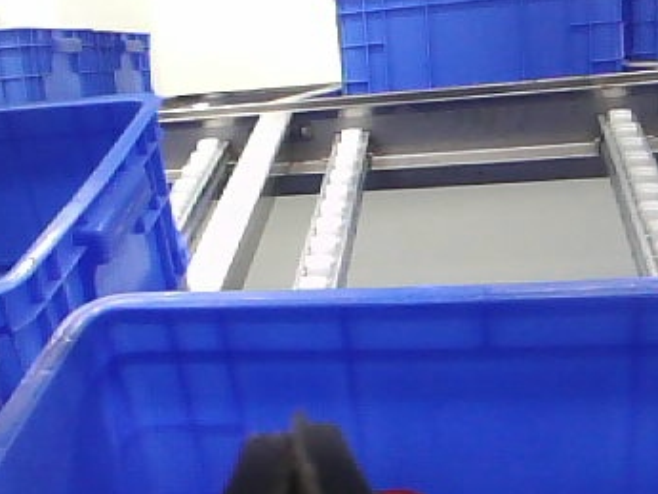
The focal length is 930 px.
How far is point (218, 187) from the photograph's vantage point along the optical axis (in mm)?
1066

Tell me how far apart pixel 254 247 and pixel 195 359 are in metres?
0.420

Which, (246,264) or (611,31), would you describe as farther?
(611,31)

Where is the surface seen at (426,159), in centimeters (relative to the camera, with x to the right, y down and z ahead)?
(11.2, -10.2, 108.7)

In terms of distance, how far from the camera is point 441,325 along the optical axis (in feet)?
1.493

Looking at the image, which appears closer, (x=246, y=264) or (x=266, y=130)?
(x=246, y=264)

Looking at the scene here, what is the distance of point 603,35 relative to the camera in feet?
4.454

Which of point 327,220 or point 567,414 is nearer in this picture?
point 567,414

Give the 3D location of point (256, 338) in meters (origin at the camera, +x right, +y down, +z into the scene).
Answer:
(-0.037, 0.047, 0.474)

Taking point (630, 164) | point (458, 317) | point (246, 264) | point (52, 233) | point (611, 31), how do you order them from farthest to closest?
point (611, 31)
point (630, 164)
point (246, 264)
point (52, 233)
point (458, 317)

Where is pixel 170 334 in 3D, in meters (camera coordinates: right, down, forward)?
(-0.082, 0.045, 0.481)

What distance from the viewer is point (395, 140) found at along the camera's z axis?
1.094 meters

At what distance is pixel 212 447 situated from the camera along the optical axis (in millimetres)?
515

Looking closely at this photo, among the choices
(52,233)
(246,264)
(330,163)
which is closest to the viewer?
(52,233)

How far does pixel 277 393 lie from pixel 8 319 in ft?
0.511

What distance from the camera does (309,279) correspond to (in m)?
0.788

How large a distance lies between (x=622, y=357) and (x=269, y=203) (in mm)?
595

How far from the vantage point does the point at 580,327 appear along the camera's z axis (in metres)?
0.446

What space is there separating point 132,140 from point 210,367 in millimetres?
259

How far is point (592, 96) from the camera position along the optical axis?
104.2 cm

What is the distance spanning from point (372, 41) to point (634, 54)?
0.492m

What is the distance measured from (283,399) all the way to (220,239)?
1.233 feet

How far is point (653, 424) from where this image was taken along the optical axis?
1.538ft
